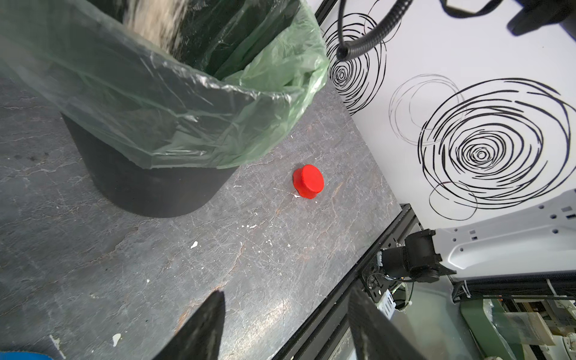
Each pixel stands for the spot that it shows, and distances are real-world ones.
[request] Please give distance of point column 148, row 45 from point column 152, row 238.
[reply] Just about 25 cm.
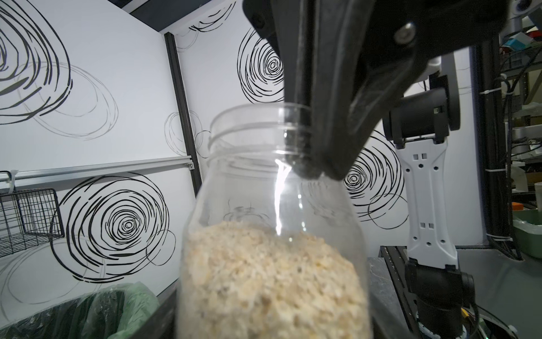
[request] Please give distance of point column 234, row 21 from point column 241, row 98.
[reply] Just about 28 cm.
